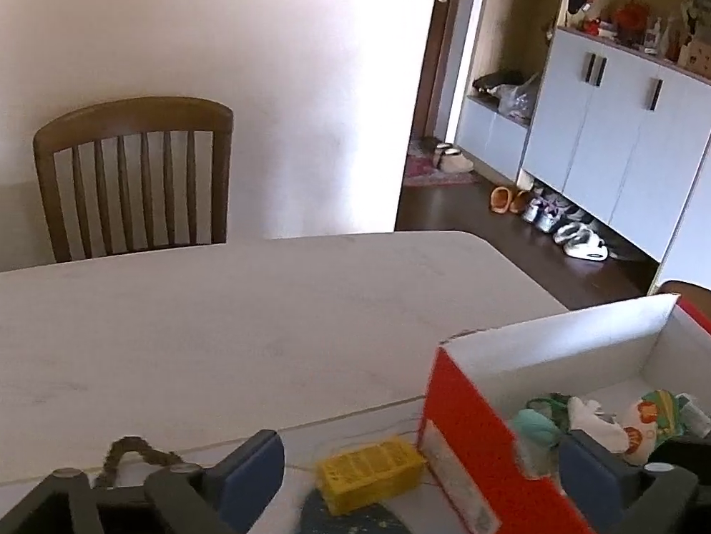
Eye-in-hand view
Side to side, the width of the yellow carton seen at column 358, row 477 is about 4.0 cm.
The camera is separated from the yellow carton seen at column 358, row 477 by 35.2 cm.
